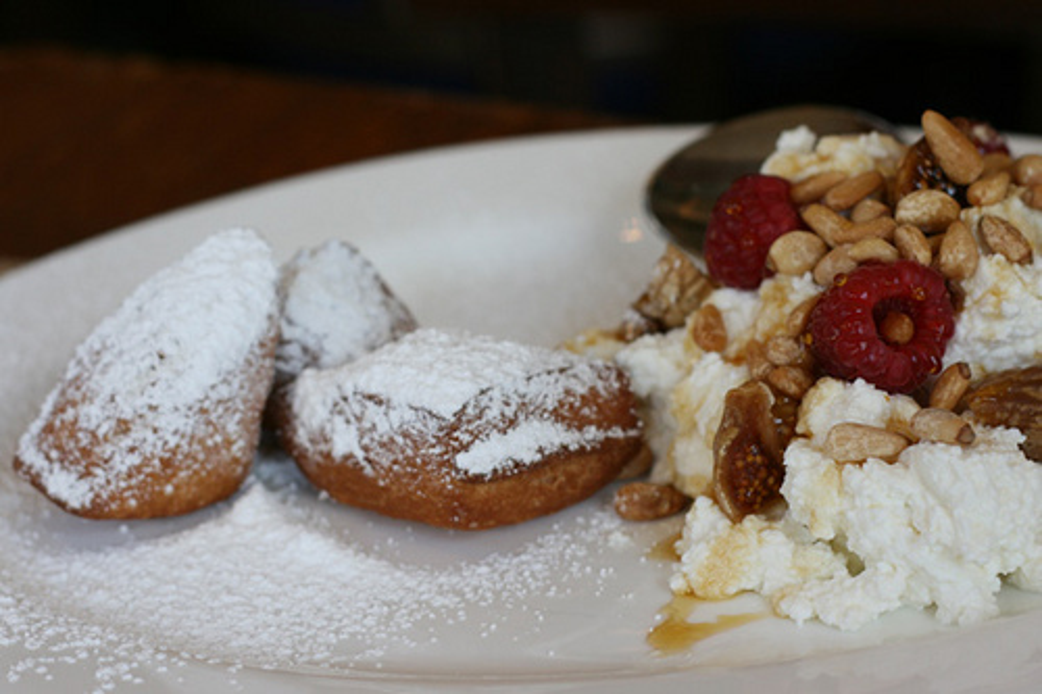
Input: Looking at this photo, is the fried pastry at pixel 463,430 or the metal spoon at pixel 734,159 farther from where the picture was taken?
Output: Looks like the metal spoon.
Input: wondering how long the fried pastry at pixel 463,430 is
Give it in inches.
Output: About 2.0 in.
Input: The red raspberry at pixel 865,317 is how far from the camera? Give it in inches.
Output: Maybe 10.4 in.
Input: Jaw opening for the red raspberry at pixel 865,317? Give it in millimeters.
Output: Maybe 19 mm.
